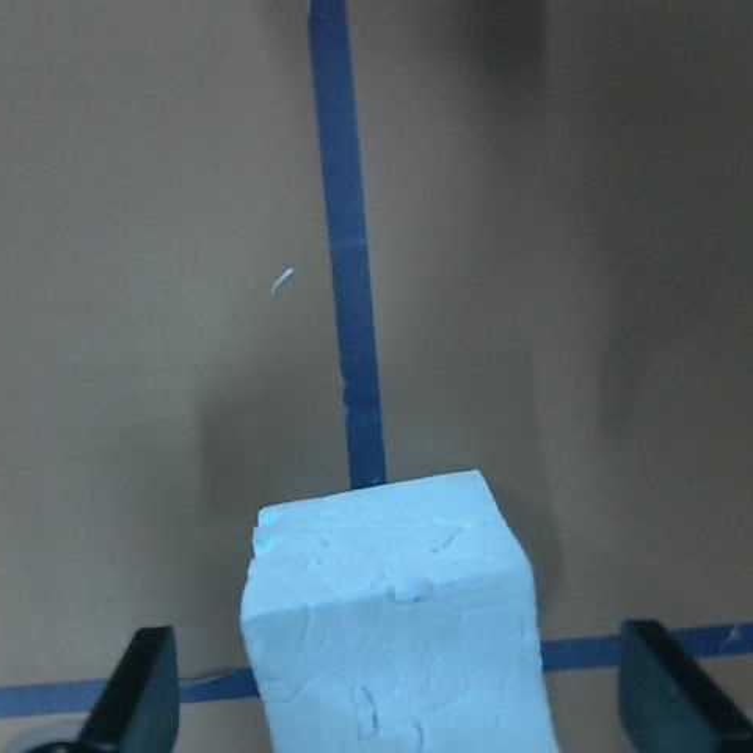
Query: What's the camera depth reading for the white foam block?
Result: 0.147 m
